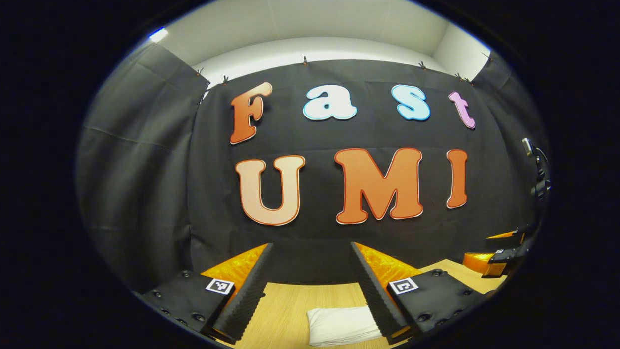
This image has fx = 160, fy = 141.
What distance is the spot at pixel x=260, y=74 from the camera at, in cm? About 54.5 cm.
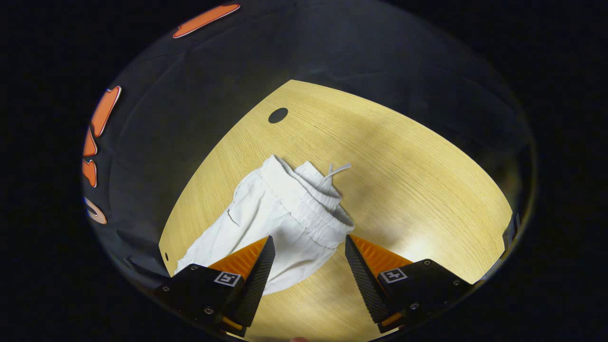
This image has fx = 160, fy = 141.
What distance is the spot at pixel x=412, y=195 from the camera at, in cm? About 16.3 cm.
